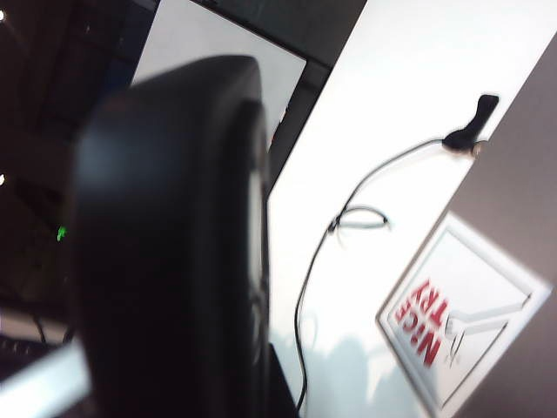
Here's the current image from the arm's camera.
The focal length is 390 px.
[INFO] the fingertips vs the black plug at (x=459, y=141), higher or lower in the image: lower
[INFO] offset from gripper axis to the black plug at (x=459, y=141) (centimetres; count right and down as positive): [13.6, 3.1]
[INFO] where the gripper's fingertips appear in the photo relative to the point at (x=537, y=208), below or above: below
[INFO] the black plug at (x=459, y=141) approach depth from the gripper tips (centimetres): 22.0
